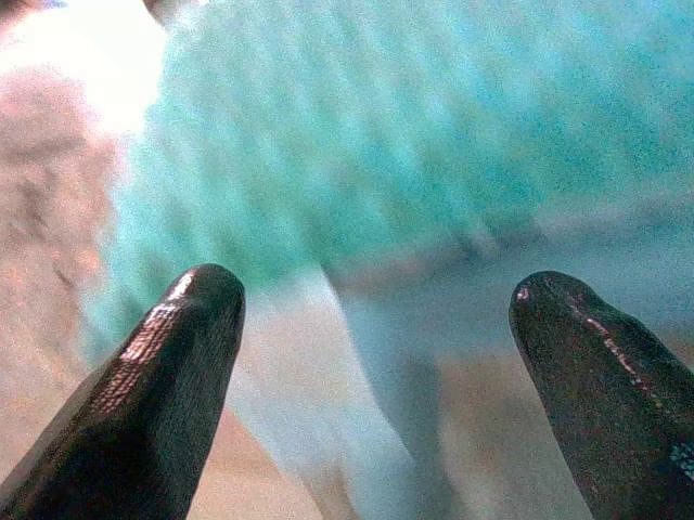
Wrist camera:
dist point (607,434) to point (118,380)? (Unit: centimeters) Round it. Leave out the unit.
7

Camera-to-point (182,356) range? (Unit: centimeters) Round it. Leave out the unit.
7

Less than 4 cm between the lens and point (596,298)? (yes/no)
no

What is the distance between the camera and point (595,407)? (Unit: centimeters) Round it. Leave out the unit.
7

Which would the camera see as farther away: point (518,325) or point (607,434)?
point (518,325)

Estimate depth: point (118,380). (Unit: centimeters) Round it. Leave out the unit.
6

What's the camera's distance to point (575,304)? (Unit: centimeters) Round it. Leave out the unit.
8

